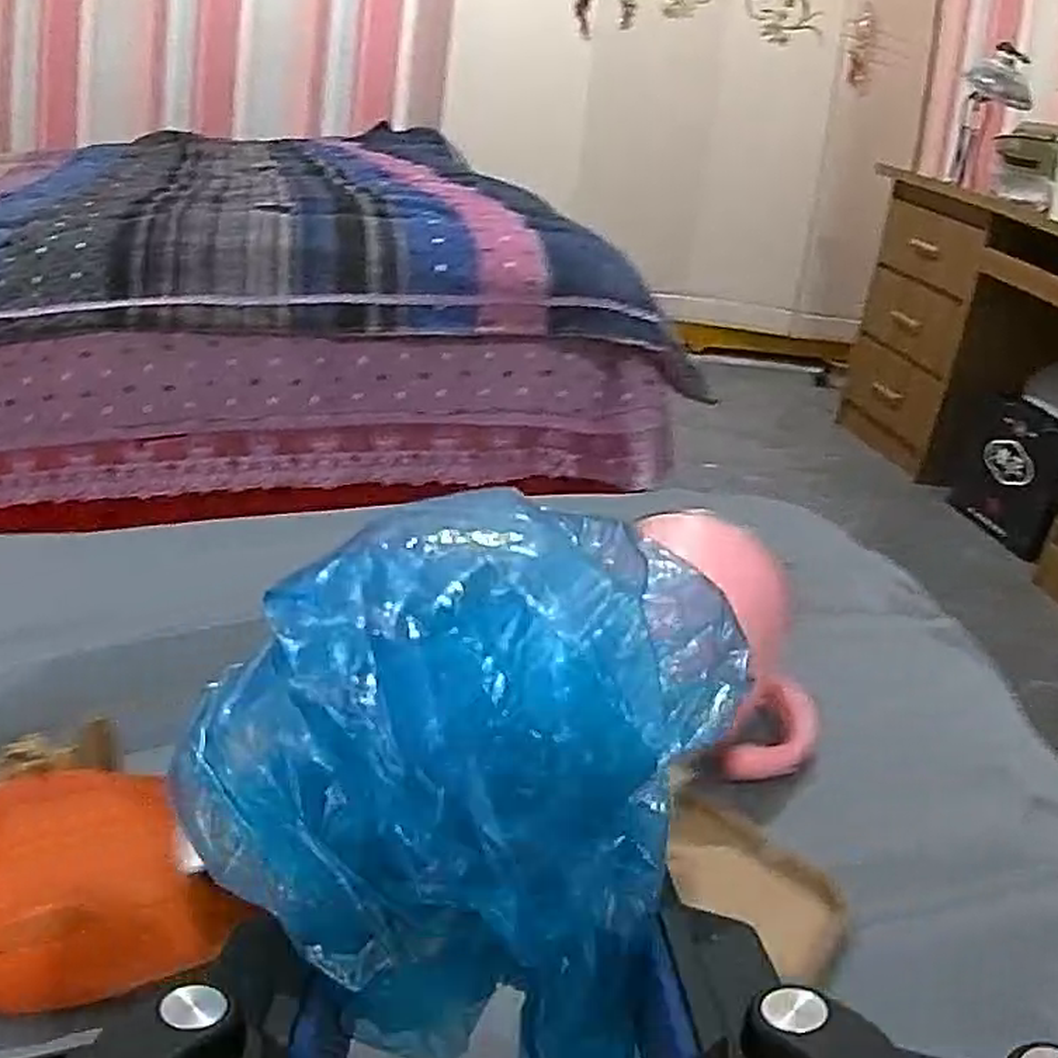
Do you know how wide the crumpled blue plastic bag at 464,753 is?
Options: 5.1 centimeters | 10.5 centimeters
5.1 centimeters

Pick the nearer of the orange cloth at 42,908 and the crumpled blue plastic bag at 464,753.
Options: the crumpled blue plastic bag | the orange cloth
the crumpled blue plastic bag

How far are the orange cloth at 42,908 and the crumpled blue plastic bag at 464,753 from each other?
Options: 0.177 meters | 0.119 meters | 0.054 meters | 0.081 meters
0.177 meters

